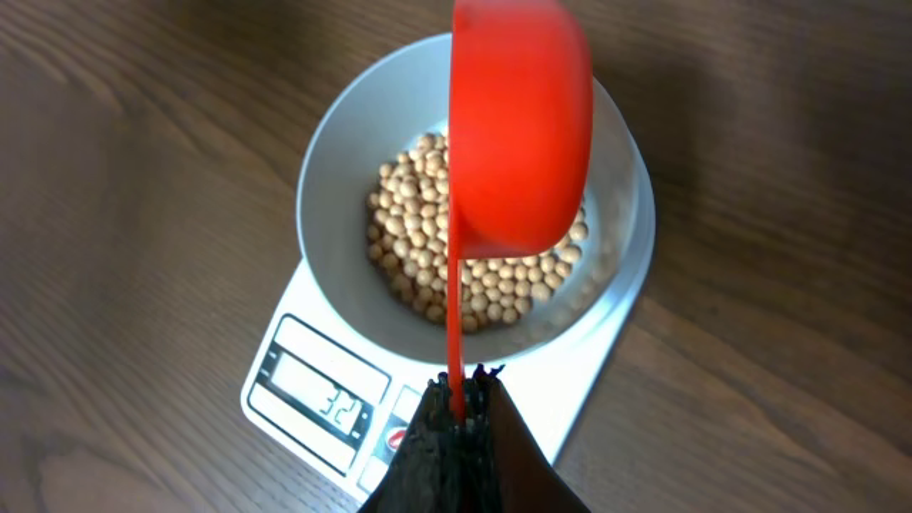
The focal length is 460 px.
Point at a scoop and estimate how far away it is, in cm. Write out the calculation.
Location: (520, 71)
Endpoints: (451, 208), (576, 210)
Span in the image = sqrt((576 - 451)**2 + (210 - 208)**2) = 125 px
Actual span ~ 2.7 cm
Depth = focal length * actual span / span in the image = 460 * 2.7 / 125 = 9.9 cm
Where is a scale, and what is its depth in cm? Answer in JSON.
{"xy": [334, 386], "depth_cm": 22.9}
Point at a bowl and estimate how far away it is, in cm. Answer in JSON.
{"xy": [391, 106], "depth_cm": 18.8}
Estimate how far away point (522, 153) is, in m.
0.09
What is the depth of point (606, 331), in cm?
20.0
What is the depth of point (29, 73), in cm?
35.6
